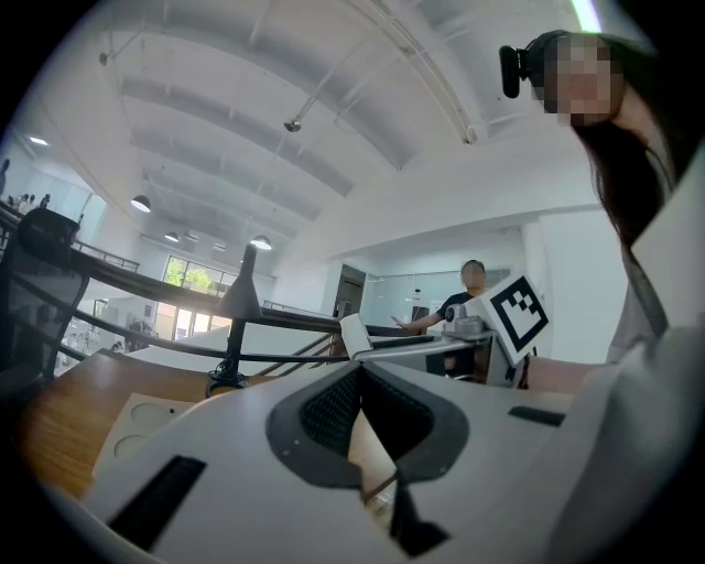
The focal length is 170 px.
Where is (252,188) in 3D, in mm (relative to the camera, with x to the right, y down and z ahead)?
(-2472, -2265, 3376)

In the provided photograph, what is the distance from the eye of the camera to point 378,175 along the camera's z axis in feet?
9.480

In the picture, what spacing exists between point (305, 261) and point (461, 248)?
146.39 inches

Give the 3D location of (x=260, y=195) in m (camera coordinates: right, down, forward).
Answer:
(-2.314, -2.131, 3.520)

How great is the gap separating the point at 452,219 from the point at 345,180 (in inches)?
100.09

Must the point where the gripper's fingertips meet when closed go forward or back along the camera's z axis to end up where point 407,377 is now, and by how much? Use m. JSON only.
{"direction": "back", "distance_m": 0.030}

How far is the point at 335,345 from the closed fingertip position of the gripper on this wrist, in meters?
2.838

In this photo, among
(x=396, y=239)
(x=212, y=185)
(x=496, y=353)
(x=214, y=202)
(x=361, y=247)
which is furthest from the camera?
(x=214, y=202)

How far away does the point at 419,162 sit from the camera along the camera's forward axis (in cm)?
220.3

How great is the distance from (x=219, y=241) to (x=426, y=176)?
629.4 cm

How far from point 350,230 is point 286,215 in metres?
2.413

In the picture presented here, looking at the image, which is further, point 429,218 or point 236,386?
point 429,218

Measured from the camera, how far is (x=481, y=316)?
0.412ft

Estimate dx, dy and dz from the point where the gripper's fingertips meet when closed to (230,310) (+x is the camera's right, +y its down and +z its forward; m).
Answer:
(-0.350, 0.025, 0.286)

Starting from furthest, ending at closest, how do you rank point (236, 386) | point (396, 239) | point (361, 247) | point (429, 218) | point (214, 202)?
point (214, 202) > point (361, 247) > point (396, 239) > point (429, 218) > point (236, 386)

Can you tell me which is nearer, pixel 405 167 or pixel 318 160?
pixel 405 167

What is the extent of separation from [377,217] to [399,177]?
0.780 metres

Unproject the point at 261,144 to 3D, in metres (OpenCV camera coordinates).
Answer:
(-1.691, -2.502, 2.290)

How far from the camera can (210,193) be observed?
132.42 inches

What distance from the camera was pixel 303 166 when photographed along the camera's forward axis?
2824mm

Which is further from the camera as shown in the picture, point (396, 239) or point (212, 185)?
point (212, 185)

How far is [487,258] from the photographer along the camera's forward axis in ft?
9.475

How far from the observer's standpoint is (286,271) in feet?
16.469

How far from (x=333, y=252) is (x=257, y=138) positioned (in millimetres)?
2677

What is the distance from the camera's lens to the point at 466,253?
310.3 cm

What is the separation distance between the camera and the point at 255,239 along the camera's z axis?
3.392 m

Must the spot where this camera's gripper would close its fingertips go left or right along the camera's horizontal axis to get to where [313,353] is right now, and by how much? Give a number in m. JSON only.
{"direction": "left", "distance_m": 0.633}
